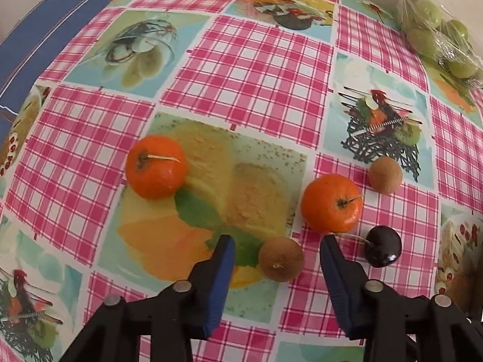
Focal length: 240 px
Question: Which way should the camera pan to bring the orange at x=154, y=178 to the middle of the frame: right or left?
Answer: left

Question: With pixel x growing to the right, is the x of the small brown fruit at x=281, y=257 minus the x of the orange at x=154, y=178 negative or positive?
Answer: positive

